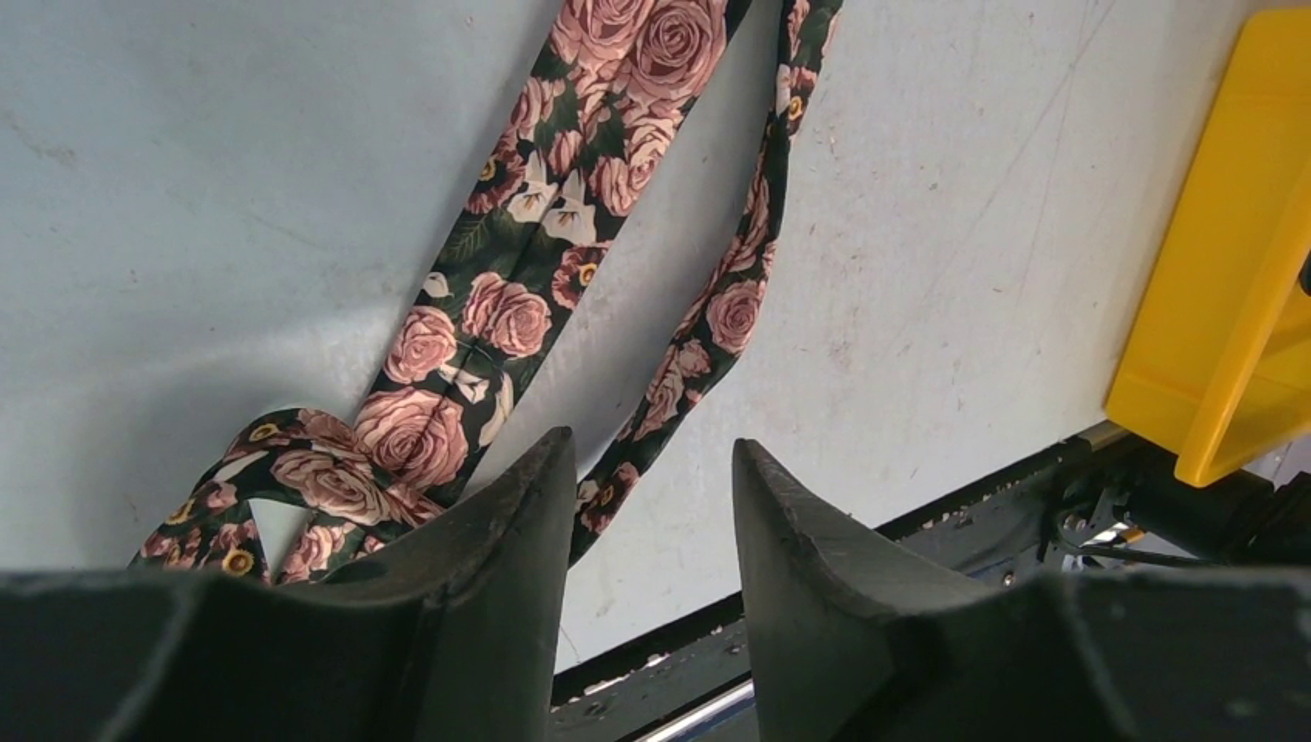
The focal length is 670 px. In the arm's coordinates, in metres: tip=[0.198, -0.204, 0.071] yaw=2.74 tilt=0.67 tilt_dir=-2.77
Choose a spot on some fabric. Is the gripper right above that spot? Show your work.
Fabric: at (374, 472)
Going straight down, the gripper lands at: (546, 353)
Offset right in the picture ≈ -0.055 m
Offset up in the picture ≈ -0.006 m
Picture right, in the arm's axes = (cos(yaw), sin(yaw)) = (cos(2.74), sin(2.74)) = (-0.920, 0.391)
Picture up, in the arm's axes = (-sin(yaw), cos(yaw)) = (-0.391, -0.920)
Move = offset right · picture right + offset up · picture up = -0.055 · (-0.920, 0.391) + (-0.006) · (-0.391, -0.920) = (0.053, -0.016) m
New position = tip + move = (0.198, -0.204) + (0.053, -0.016) = (0.251, -0.220) m
Distance to move = √(0.053² + (-0.016)²) = 0.055 m
Lined up (within 0.02 m)? 0.055 ≥ 0.02, so no
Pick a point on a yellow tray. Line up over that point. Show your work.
Yellow tray: at (1212, 377)
Going straight down, the gripper lands at: (546, 353)
Offset right in the picture ≈ 0.334 m
Offset up in the picture ≈ -0.066 m
Picture right, in the arm's axes = (cos(yaw), sin(yaw)) = (cos(2.74), sin(2.74)) = (-0.920, 0.391)
Picture up, in the arm's axes = (-sin(yaw), cos(yaw)) = (-0.391, -0.920)
Move = offset right · picture right + offset up · picture up = 0.334 · (-0.920, 0.391) + (-0.066) · (-0.391, -0.920) = (-0.281, 0.191) m
New position = tip + move = (0.198, -0.204) + (-0.281, 0.191) = (-0.083, -0.013) m
Distance to move = √((-0.281)² + 0.191²) = 0.340 m
Lined up before the move (within 0.02 m)? 0.340 ≥ 0.02, so no
